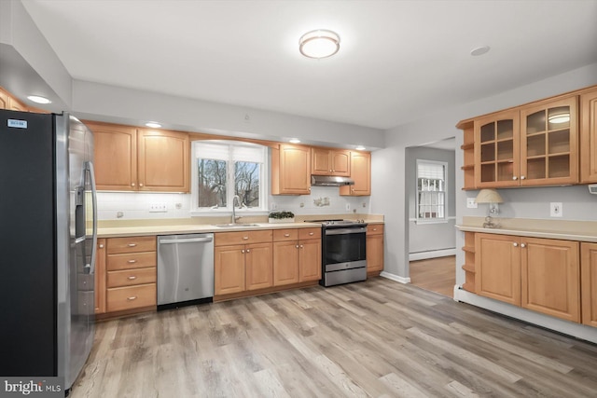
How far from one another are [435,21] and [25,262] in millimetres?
3132

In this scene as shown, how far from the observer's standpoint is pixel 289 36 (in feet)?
7.02

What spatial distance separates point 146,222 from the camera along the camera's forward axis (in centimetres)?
364

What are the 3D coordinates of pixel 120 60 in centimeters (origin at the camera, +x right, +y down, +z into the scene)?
(-158, -124, 250)

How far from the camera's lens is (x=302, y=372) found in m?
2.08

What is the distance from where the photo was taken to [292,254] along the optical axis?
4.00 metres

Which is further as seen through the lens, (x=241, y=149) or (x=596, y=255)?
(x=241, y=149)

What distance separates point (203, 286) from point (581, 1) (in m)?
4.09

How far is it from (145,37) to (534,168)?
3.75 meters

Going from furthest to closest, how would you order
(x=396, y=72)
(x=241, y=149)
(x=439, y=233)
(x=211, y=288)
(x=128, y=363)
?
1. (x=439, y=233)
2. (x=241, y=149)
3. (x=211, y=288)
4. (x=396, y=72)
5. (x=128, y=363)

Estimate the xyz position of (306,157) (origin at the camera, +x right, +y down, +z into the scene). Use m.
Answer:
(0.13, -0.66, 4.52)

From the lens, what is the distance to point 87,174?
2.18 meters

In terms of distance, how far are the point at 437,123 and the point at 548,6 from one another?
2.21 m

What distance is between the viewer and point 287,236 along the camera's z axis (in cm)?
398

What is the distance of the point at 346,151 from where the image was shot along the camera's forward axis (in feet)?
16.1

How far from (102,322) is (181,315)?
778 mm

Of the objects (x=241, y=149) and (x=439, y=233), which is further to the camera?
(x=439, y=233)

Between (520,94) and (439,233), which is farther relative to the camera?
(439,233)

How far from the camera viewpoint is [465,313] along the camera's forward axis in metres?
3.18

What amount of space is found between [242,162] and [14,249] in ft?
9.66

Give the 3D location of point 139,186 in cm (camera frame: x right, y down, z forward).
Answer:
(-191, -15, 338)

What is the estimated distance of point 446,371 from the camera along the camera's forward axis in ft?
6.81

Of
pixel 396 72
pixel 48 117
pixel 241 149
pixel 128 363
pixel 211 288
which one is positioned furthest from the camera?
pixel 241 149
